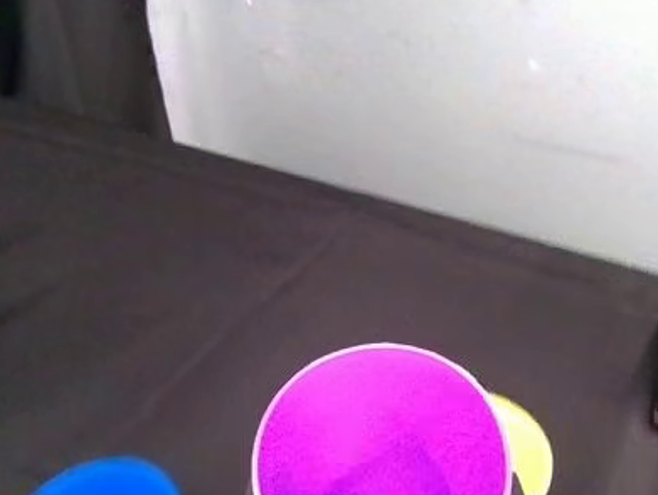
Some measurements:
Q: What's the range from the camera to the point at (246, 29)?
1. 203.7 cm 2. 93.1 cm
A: 2. 93.1 cm
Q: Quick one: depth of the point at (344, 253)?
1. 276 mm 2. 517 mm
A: 2. 517 mm
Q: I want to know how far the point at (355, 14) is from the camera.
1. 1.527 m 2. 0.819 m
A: 2. 0.819 m
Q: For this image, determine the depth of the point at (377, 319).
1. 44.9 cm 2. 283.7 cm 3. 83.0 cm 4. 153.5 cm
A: 1. 44.9 cm
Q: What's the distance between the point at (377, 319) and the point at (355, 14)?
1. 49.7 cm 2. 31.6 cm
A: 1. 49.7 cm
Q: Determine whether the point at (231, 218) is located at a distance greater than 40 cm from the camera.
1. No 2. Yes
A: 2. Yes
